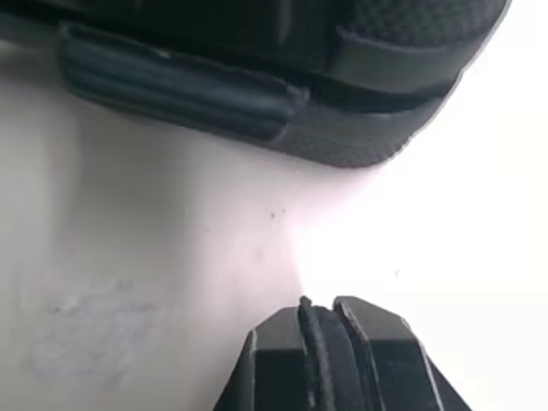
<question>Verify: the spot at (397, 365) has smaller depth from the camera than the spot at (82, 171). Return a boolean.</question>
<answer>True</answer>
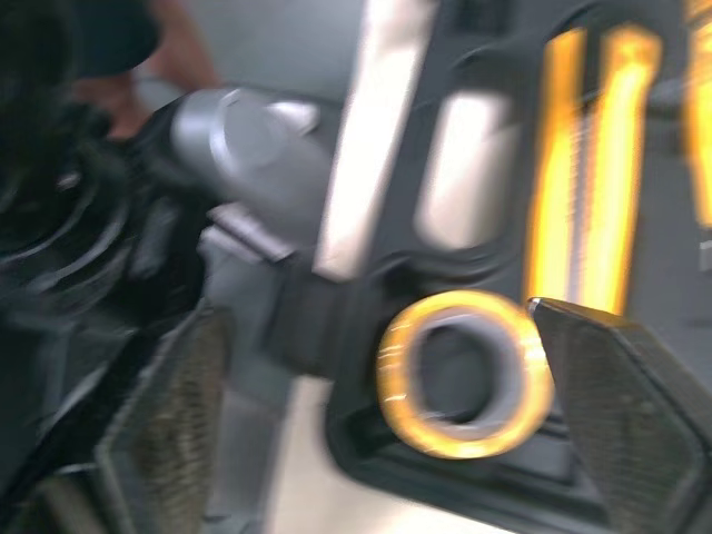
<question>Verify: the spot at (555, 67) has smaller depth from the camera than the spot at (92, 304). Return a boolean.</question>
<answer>True</answer>
